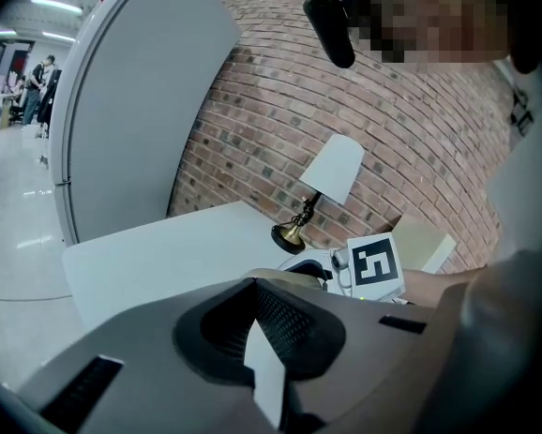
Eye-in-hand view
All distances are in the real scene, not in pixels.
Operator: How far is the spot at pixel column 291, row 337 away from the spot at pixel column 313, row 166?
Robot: The spot at pixel column 291, row 337 and the spot at pixel column 313, row 166 sit about 0.407 m from each other.
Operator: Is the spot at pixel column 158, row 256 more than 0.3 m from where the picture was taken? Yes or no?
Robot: no
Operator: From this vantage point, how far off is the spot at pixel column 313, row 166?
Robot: The distance from the camera to the spot at pixel column 313, row 166 is 0.395 m.
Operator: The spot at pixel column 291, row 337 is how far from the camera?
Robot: As far as I can tell, the spot at pixel column 291, row 337 is 0.070 m from the camera.
